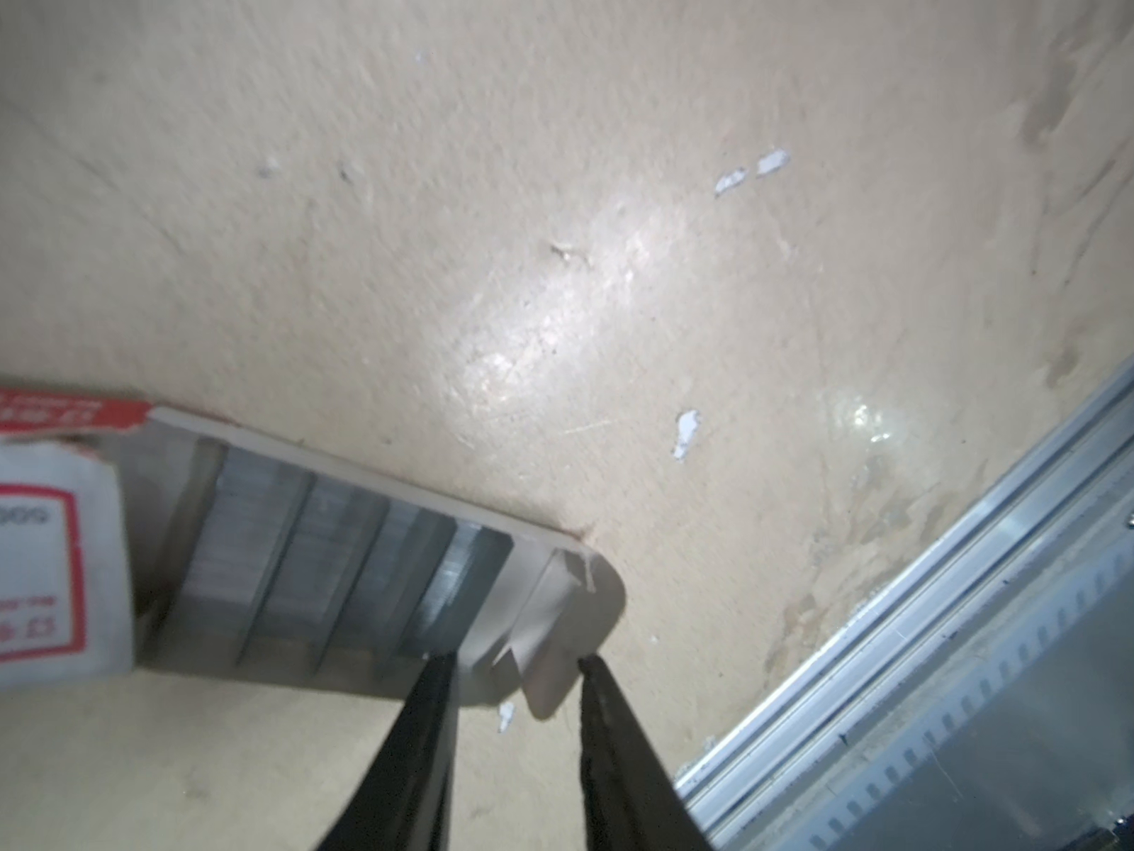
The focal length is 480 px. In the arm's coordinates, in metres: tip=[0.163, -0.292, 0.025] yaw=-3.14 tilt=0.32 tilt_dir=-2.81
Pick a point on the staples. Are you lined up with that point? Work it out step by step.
Staples: at (335, 560)
Spot straight below the gripper: (493, 632)
Offset right in the image ≈ -0.029 m
Offset up in the image ≈ 0.027 m
Image right, in the arm's axes = (cos(yaw), sin(yaw)) = (cos(-3.14), sin(-3.14)) = (-1.000, -0.002)
Image up, in the arm's axes = (-sin(yaw), cos(yaw)) = (0.002, -1.000)
Move = offset right × image right + offset up × image up = -0.029 × (-1.000, -0.002) + 0.027 × (0.002, -1.000) = (0.029, -0.027) m
Goal = tip + move = (0.163, -0.292) + (0.029, -0.027) = (0.192, -0.319) m
Distance to move = √(0.029² + (-0.027)²) = 0.040 m
Lined up (within 0.02 m)? 0.040 ≥ 0.02, so no
